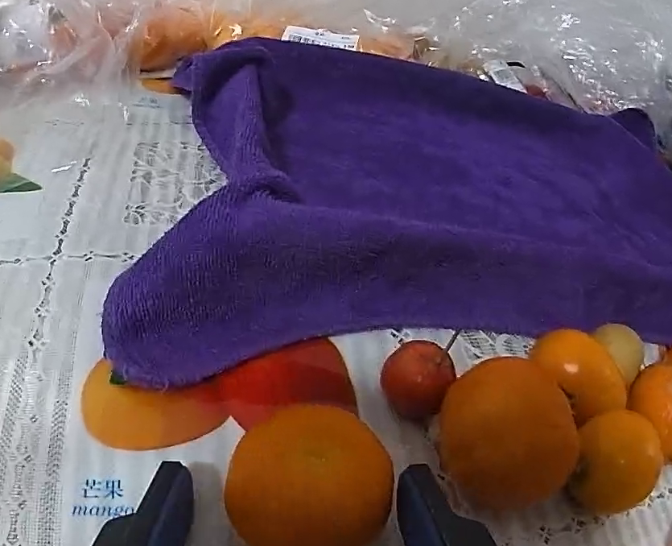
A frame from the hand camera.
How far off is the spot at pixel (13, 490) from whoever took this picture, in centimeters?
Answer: 10.0 centimeters
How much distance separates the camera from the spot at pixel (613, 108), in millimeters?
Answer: 397 millimeters
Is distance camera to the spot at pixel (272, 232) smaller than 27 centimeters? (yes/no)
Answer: yes
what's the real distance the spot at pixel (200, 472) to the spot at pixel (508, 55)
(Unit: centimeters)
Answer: 40.7 centimeters
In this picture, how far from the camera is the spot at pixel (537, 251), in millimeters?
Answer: 172 millimeters
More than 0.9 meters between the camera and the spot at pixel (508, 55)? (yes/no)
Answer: no
